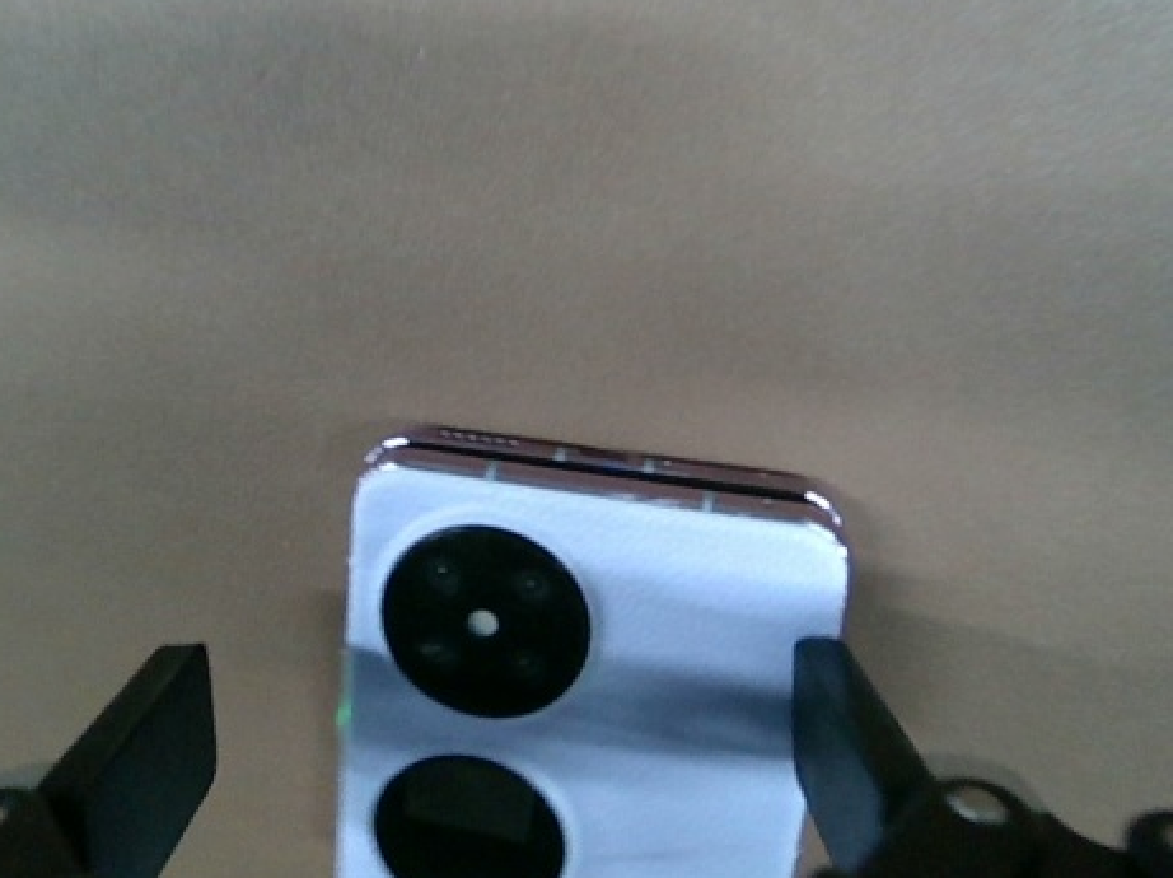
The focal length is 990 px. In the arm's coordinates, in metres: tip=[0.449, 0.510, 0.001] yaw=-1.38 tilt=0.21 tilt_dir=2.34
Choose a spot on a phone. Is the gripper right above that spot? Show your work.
Phone: pixel (589, 693)
Spot straight below the gripper: (503, 660)
Offset right in the image ≈ 0.016 m
Offset up in the image ≈ 0.006 m, after correcting for the viewing angle (in raw pixels, the point is below the landing spot)
Image right, in the arm's axes = (cos(yaw), sin(yaw)) = (cos(-1.38), sin(-1.38)) = (0.190, -0.982)
Image up, in the arm's axes = (-sin(yaw), cos(yaw)) = (0.982, 0.190)
Move = offset right × image right + offset up × image up = 0.016 × (0.190, -0.982) + 0.006 × (0.982, 0.190) = (0.009, -0.015) m
Target = tip + move = (0.449, 0.510) + (0.009, -0.015) = (0.458, 0.495) m
Distance to move = √(0.009² + (-0.015)²) = 0.017 m
Lined up (within 0.02 m)? 0.017 < 0.02, so yes
